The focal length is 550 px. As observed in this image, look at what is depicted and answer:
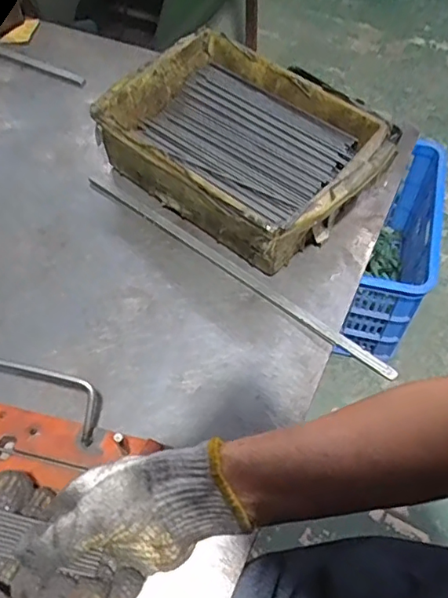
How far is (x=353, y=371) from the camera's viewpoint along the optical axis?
1218 millimetres

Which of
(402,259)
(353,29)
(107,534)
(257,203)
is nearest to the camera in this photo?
(107,534)

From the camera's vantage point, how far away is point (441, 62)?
5.874 ft

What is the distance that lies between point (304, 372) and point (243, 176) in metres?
0.200

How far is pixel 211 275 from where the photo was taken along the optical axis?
52.2 cm

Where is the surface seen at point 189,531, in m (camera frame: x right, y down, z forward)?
(-0.021, 0.141, 0.336)

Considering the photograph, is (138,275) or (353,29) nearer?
(138,275)

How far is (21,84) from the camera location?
680 millimetres

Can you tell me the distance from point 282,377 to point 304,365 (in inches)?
0.89

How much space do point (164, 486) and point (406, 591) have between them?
238 mm

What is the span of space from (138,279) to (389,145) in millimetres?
264

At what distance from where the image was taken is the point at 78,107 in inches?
25.60

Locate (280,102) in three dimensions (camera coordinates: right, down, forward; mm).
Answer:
(58, -202, 572)

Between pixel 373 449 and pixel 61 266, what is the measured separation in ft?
1.097

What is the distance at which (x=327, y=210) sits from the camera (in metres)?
0.471

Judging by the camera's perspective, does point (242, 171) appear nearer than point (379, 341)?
Yes

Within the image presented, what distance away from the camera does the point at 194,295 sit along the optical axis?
1.680ft

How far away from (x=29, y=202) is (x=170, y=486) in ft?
1.202

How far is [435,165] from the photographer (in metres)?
1.183

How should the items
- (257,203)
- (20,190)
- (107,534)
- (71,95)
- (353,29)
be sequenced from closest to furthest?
(107,534)
(257,203)
(20,190)
(71,95)
(353,29)

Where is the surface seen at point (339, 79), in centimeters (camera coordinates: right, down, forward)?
(38.1, -72.4, 183.4)

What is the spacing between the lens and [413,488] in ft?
1.135
